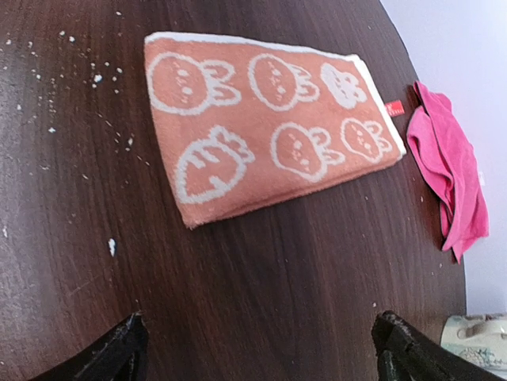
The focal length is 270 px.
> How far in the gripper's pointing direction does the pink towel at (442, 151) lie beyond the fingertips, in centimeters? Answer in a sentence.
The pink towel at (442, 151) lies ahead of the gripper tips, along the gripper axis, by 26.3 centimeters.
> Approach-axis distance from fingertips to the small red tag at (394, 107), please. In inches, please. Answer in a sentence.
Along the tool axis, the small red tag at (394, 107) sits beyond the tool tip by 9.3 inches.
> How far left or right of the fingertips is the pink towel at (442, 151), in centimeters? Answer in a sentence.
The lateral shift required before the jaws line up with the pink towel at (442, 151) is 27.1 centimeters right.
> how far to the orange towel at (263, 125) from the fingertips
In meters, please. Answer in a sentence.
The orange towel at (263, 125) is located 0.135 meters from the end effector's fingertips.
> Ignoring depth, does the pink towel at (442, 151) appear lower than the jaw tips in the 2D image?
No.
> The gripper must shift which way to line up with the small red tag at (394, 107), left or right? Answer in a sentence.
To line up with the small red tag at (394, 107), the gripper must shift right.
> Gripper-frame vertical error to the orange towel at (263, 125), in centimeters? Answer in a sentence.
The up/down move of the end effector in its own frame that lines it up with the orange towel at (263, 125) is 5.4 centimeters up.
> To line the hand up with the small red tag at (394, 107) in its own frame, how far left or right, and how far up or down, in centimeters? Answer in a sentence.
To center the small red tag at (394, 107) on the tool axis, the gripper moves 16.2 centimeters right and 6.2 centimeters up.
